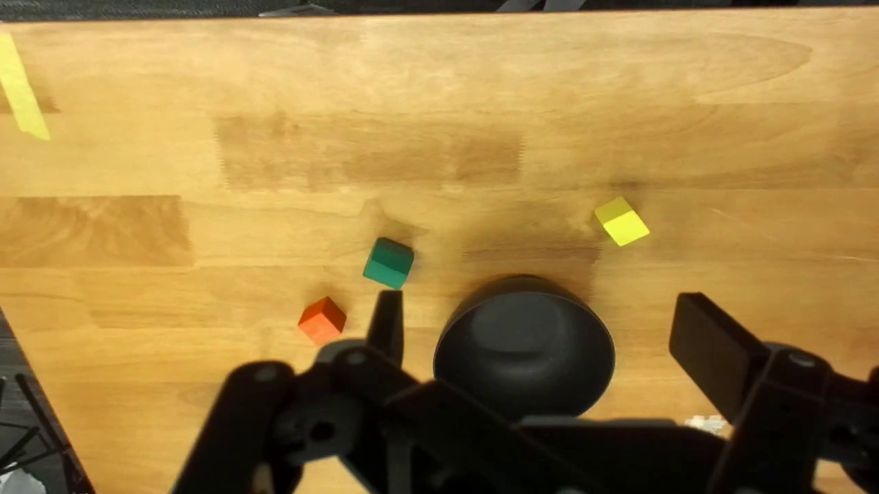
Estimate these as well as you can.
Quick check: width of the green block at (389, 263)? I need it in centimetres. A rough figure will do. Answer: 4 centimetres
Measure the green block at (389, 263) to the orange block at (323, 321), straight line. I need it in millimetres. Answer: 100 millimetres
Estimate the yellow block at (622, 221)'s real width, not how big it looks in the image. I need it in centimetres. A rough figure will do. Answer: 3 centimetres
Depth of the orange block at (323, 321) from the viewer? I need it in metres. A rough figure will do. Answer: 0.50 metres
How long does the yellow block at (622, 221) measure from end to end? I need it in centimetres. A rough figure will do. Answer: 4 centimetres
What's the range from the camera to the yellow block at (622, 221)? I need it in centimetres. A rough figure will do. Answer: 44 centimetres
